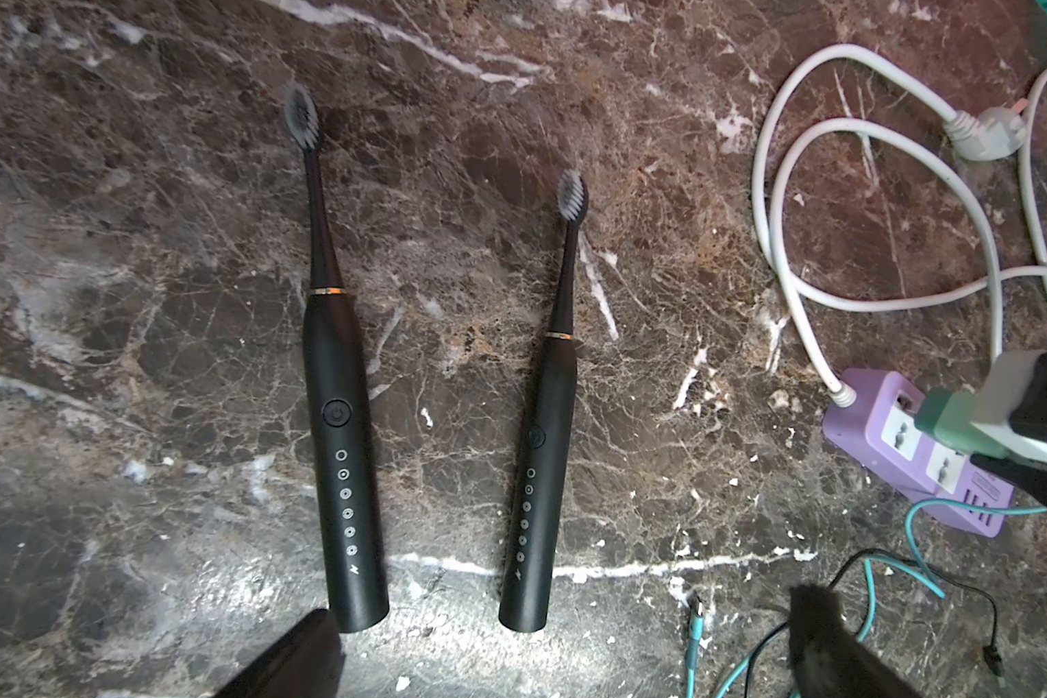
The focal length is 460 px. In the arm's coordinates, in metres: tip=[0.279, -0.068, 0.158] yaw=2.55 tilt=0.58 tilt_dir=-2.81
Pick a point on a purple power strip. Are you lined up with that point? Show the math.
Purple power strip: at (867, 410)
Where the gripper would land: (455, 476)
Gap right in the image ≈ 0.248 m
Gap up in the image ≈ 0.025 m
Image right, in the arm's axes = (cos(yaw), sin(yaw)) = (cos(2.55), sin(2.55)) = (-0.830, 0.558)
Image up, in the arm's axes = (-sin(yaw), cos(yaw)) = (-0.558, -0.830)
Move = gap right × image right + gap up × image up = 0.248 × (-0.830, 0.558) + 0.025 × (-0.558, -0.830) = (-0.220, 0.118) m
Target = tip + move = (0.279, -0.068) + (-0.220, 0.118) = (0.059, 0.050) m
Distance to move = √((-0.220)² + 0.118²) = 0.250 m
Lined up (within 0.02 m)? 0.250 ≥ 0.02, so no
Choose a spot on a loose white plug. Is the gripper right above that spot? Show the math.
Loose white plug: at (983, 132)
Where the gripper would land: (455, 476)
Gap right in the image ≈ 0.370 m
Gap up in the image ≈ 0.208 m
Image right, in the arm's axes = (cos(yaw), sin(yaw)) = (cos(2.55), sin(2.55)) = (-0.830, 0.558)
Image up, in the arm's axes = (-sin(yaw), cos(yaw)) = (-0.558, -0.830)
Move = gap right × image right + gap up × image up = 0.370 × (-0.830, 0.558) + 0.208 × (-0.558, -0.830) = (-0.423, 0.034) m
Target = tip + move = (0.279, -0.068) + (-0.423, 0.034) = (-0.144, -0.034) m
Distance to move = √((-0.423)² + 0.034²) = 0.424 m
Lined up (within 0.02 m)? 0.424 ≥ 0.02, so no
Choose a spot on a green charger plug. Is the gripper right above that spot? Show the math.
Green charger plug: at (948, 417)
Where the gripper would land: (455, 476)
Gap right in the image ≈ 0.264 m
Gap up in the image ≈ 0.023 m
Image right, in the arm's axes = (cos(yaw), sin(yaw)) = (cos(2.55), sin(2.55)) = (-0.830, 0.558)
Image up, in the arm's axes = (-sin(yaw), cos(yaw)) = (-0.558, -0.830)
Move = gap right × image right + gap up × image up = 0.264 × (-0.830, 0.558) + 0.023 × (-0.558, -0.830) = (-0.232, 0.128) m
Target = tip + move = (0.279, -0.068) + (-0.232, 0.128) = (0.047, 0.060) m
Distance to move = √((-0.232)² + 0.128²) = 0.265 m
Lined up (within 0.02 m)? 0.265 ≥ 0.02, so no
